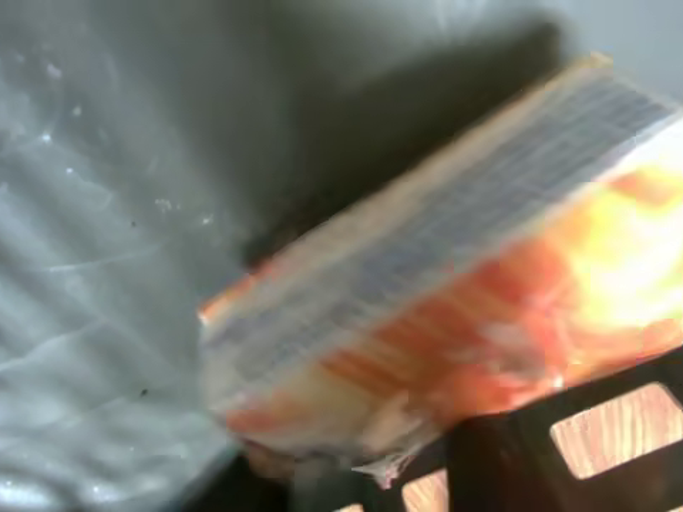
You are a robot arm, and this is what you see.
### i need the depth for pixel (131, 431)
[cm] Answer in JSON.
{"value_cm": 11}

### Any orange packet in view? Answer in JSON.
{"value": true}

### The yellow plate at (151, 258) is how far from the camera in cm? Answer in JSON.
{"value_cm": null}

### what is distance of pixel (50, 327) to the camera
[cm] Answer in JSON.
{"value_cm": 9}

